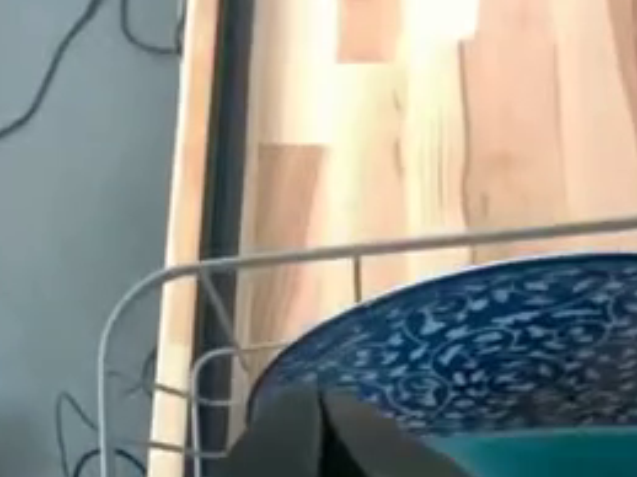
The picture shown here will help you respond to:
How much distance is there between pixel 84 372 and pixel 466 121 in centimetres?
97.6

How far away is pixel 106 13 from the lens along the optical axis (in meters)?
1.50

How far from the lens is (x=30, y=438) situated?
1.25 m

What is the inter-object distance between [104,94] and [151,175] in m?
0.19

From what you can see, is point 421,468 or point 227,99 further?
point 227,99

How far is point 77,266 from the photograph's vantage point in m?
1.34

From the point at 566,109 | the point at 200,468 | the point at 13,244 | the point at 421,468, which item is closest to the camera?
the point at 421,468

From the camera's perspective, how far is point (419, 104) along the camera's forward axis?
0.48 metres

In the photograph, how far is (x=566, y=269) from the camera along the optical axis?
0.900ft

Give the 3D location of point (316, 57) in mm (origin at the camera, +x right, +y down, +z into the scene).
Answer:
(-3, -110, 495)

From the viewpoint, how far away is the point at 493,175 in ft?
1.52

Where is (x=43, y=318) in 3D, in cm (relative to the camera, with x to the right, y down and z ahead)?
(-46.9, 13.5, 131.2)

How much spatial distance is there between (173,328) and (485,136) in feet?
0.69

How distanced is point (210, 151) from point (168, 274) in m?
0.08

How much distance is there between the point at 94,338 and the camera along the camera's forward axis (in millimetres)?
1299

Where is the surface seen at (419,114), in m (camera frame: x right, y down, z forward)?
(0.057, -0.072, 0.480)

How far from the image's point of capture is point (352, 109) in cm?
48.3

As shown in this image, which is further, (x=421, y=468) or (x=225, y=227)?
(x=225, y=227)

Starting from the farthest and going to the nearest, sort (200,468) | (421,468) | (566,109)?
(566,109)
(200,468)
(421,468)

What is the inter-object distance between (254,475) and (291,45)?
44.7 centimetres

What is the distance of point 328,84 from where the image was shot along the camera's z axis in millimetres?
489

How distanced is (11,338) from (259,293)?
99.5 centimetres

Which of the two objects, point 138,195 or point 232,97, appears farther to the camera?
point 138,195
